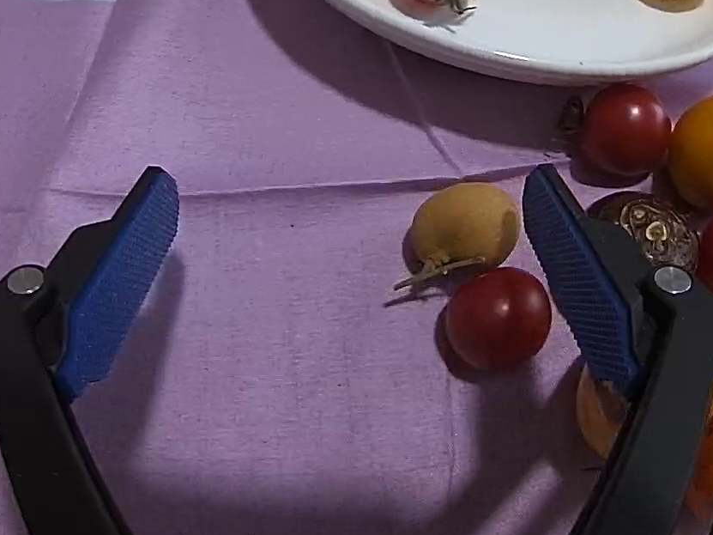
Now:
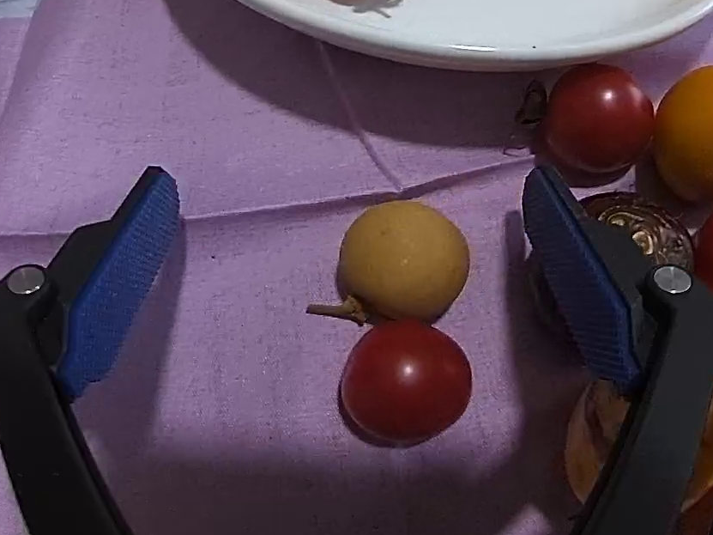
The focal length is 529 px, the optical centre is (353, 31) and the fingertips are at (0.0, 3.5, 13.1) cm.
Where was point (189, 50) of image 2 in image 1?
[271, 43]
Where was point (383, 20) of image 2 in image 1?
[449, 34]
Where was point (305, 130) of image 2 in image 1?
[378, 119]
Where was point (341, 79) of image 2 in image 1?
[408, 79]
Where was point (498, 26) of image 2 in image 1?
[547, 44]
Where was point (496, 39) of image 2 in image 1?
[546, 54]
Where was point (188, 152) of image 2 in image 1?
[271, 132]
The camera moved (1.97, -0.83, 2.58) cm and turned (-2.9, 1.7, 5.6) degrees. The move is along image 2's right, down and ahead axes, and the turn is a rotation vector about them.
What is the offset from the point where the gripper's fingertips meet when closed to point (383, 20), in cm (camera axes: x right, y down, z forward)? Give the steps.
Same point in image 1: (449, 34)
Lens distortion: small
Without the rotation = (449, 34) rotated by (2.9, -1.7, -5.6) degrees = (432, -1)
Shift in x = 432 - 383 = 49 px
Pixels from centre = 432 - 353 = 79 px
Depth = (focal length · move right - pixels from centre · move ahead) / shift = (529 · 1.97 - 79 · 2.58) / 49 = (1042.13 - 203.82) / 49 = 838.31 / 49 = 17.1 cm
Right of the camera = (x - centre x) · depth / focal length = (383 - 353) · 17.1 / 529 = 1.0 cm
Down from the camera = (y - centre y) · depth / focal length = (20 - 31) · 17.1 / 529 = -0.4 cm
Offset = (right, down, depth) - fingertips = (1.0, -0.4, 17.1) - (0.0, 3.5, 13.1) = (1.0, -3.9, 4.0) cm
Between the fingers? no
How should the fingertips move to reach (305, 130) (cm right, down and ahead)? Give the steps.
Same point in image 1: (378, 119)
Lens distortion: small
Without the rotation = (378, 119) rotated by (2.9, -1.7, -5.6) degrees = (369, 90)
Shift in x = 369 - 305 = 64 px
Pixels from centre = 369 - 353 = 16 px
Depth = (focal length · move right - pixels from centre · move ahead) / shift = (529 · 1.97 - 16 · 2.58) / 64 = (1042.13 - 41.28) / 64 = 1000.85 / 64 = 15.6 cm
Right of the camera = (x - centre x) · depth / focal length = (305 - 353) · 15.6 / 529 = -1.4 cm
Down from the camera = (y - centre y) · depth / focal length = (130 - 31) · 15.6 / 529 = 2.9 cm
Offset = (right, down, depth) - fingertips = (-1.4, 2.9, 15.6) - (0.0, 3.5, 13.1) = (-1.4, -0.6, 2.5) cm
Between the fingers? no
